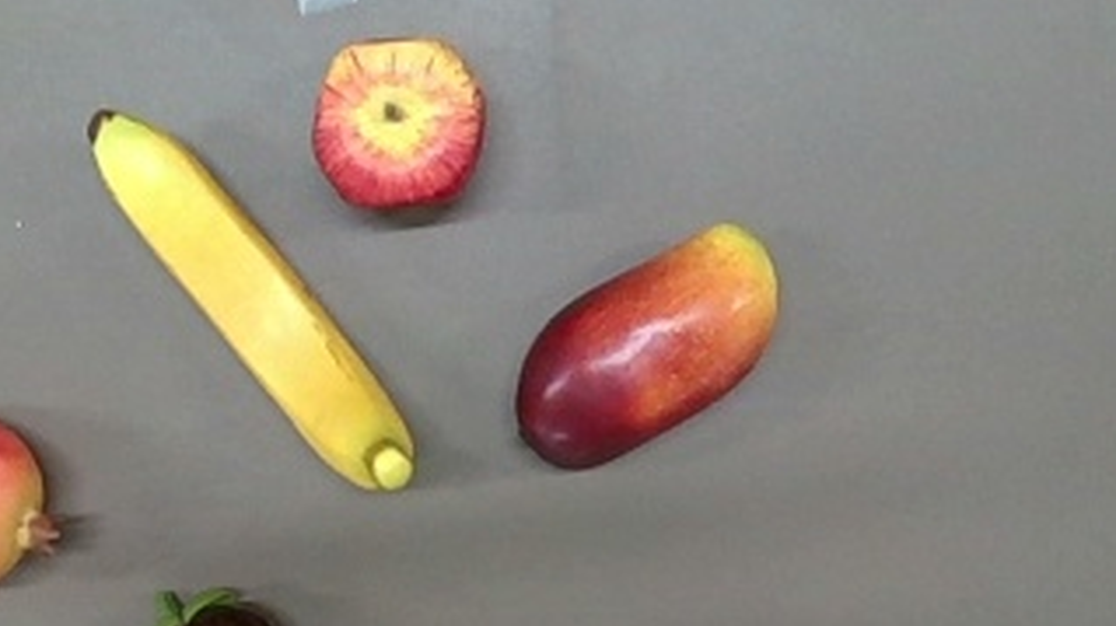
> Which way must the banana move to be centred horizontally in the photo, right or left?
right
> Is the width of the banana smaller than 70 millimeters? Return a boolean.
true
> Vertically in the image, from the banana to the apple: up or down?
up
